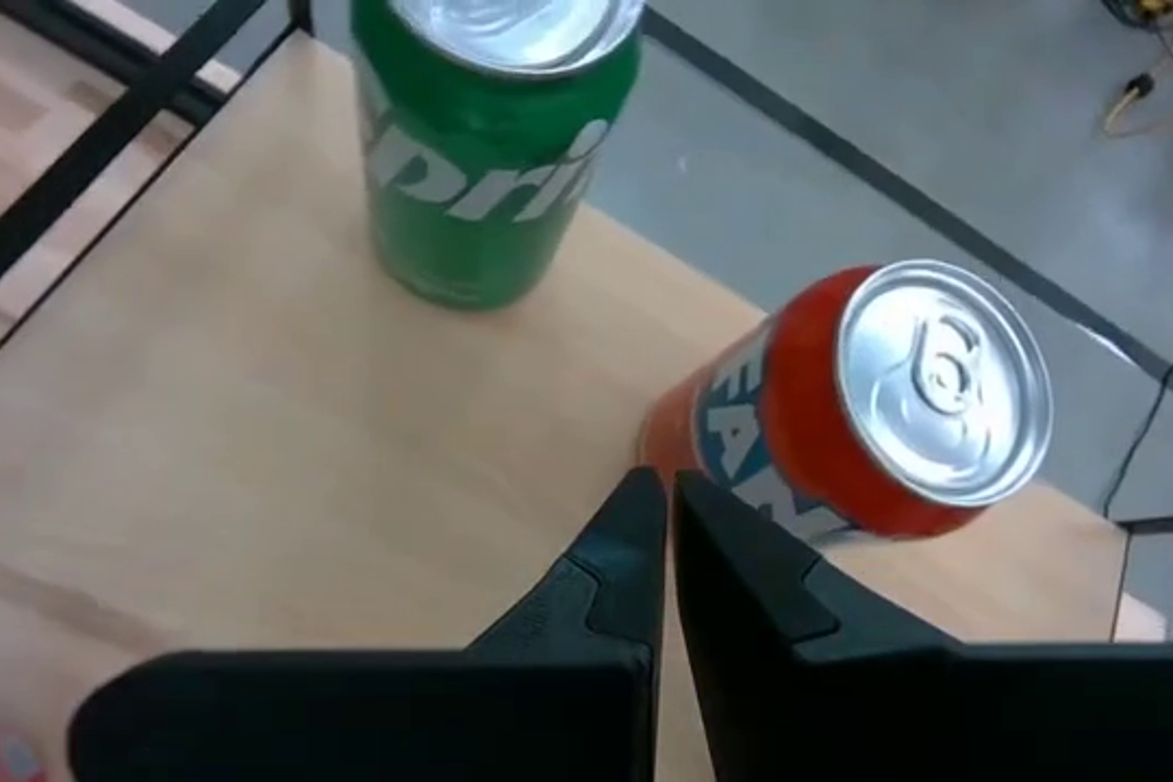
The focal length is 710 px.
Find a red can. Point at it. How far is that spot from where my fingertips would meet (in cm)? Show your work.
Where the fingertips would meet: pixel (684, 506), depth ≈ 10.9 cm
Red can: pixel (867, 415), depth ≈ 14.4 cm
Forward = object depth - fingertip depth = 14.4 - 10.9 = 3.5 cm
Right of the fingertips ≈ 4.1 cm
Down from the fingertips ≈ -1.2 cm
Straight-line distance = √(forward² + right² + down²) = √(3.5² + 4.1² + (-1.2)²) = 5.5 cm
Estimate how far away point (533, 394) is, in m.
0.254
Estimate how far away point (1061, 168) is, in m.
1.825
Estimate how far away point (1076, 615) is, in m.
0.293
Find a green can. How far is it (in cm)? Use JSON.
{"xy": [496, 77], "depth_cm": 14.3}
